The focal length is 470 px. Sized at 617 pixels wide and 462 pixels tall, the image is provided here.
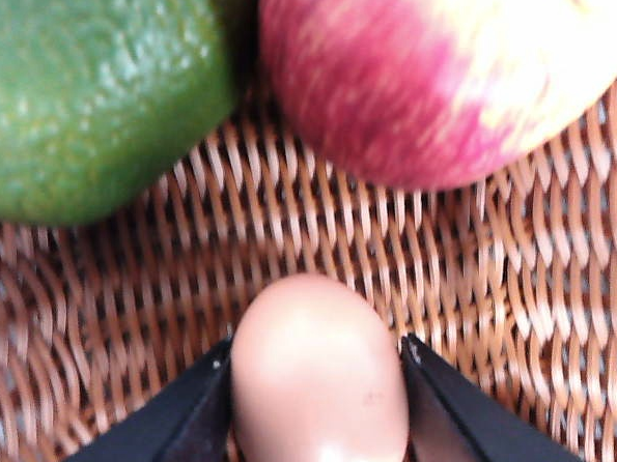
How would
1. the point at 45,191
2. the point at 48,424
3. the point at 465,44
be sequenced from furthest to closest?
the point at 48,424, the point at 45,191, the point at 465,44

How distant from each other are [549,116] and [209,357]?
0.284 feet

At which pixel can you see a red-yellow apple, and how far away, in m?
[445,84], 0.072 m

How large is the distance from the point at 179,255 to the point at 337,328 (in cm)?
5.8

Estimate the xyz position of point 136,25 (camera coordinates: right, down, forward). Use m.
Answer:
(-0.030, -0.036, 0.083)

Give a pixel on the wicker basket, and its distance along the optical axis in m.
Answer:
(320, 228), 0.139 m

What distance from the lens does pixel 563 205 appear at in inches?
4.89

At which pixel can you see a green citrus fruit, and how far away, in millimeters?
(92, 92), 84 millimeters

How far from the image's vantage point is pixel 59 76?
0.081 meters

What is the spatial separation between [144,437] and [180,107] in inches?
2.43

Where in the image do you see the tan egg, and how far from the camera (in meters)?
[318, 383], 0.096 meters

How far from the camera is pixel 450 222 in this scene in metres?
0.142

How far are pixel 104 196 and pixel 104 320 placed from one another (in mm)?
50

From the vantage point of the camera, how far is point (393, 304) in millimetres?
142

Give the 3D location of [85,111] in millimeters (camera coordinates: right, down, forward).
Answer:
(-39, -21, 85)

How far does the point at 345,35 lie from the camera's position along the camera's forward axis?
0.239ft

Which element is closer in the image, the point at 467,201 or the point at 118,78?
the point at 118,78

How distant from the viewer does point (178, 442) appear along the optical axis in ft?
0.276

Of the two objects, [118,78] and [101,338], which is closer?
[118,78]

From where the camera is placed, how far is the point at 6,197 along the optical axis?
9.1 centimetres

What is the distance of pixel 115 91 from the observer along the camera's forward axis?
0.085 metres
